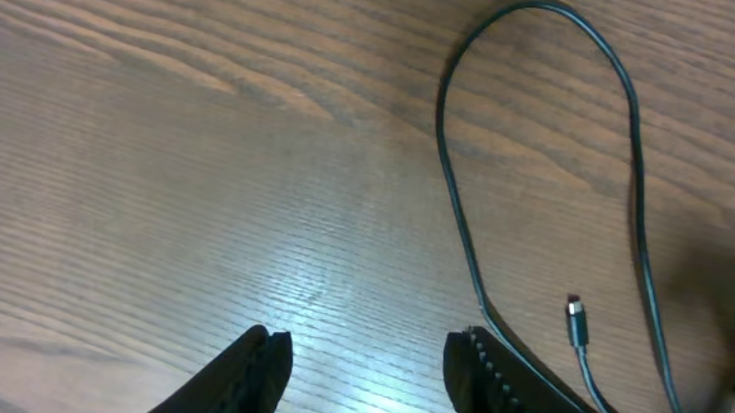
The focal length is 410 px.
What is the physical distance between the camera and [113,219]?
0.844 feet

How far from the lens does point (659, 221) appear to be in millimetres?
247

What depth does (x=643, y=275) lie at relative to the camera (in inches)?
9.84

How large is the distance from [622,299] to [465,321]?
0.098 m

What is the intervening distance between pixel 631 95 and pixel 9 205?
38.9 centimetres

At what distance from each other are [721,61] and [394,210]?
212 millimetres

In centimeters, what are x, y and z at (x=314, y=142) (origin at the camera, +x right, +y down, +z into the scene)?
(-3.2, -3.9, 24.9)

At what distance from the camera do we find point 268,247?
0.256m

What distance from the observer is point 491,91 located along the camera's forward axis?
244 millimetres

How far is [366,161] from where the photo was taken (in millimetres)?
249

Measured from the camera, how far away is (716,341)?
253 mm

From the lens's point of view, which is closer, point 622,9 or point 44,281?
point 622,9

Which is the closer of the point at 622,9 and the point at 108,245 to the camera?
the point at 622,9

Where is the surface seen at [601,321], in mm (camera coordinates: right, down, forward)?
(145, 71, 254)

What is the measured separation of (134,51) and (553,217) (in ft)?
0.896

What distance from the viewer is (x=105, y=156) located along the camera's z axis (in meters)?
0.254

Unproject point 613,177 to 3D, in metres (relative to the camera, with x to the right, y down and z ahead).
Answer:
(0.149, -0.017, 0.246)

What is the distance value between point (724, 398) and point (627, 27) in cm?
23.8

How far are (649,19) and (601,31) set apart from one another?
2.9 centimetres

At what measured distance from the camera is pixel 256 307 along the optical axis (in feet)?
0.851
